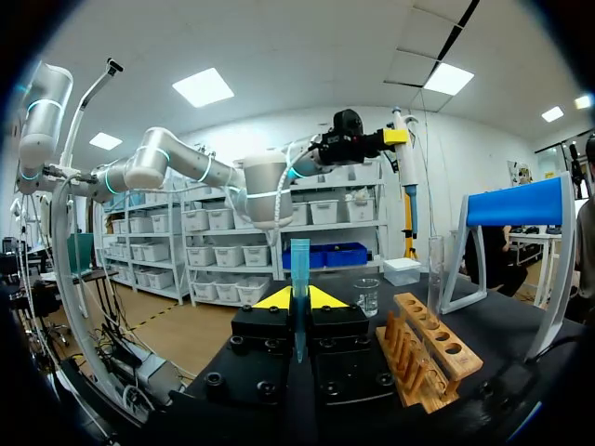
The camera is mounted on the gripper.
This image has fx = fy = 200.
estimated 3D distance, the point at (143, 134) to the point at (412, 290) (meters) ... 3.94
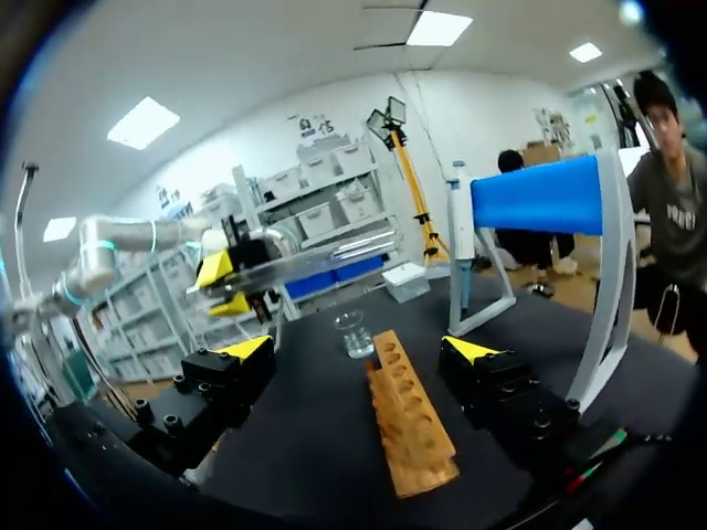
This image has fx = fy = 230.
estimated 3D distance, the rack at pixel (408, 424) to the point at (331, 224) (meters) ... 1.81
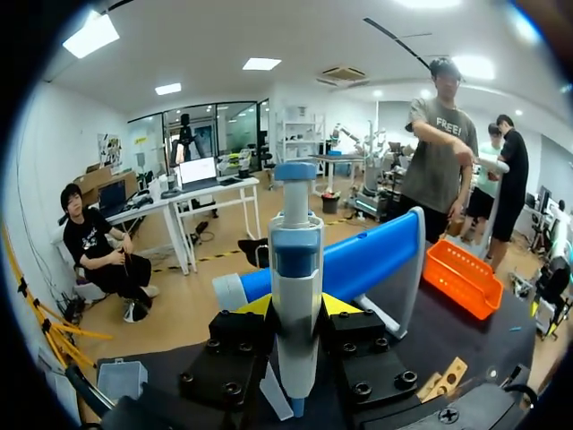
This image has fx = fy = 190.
estimated 3D distance, the point at (334, 252) to the blue stand at pixel (367, 255) (meters) ... 0.05
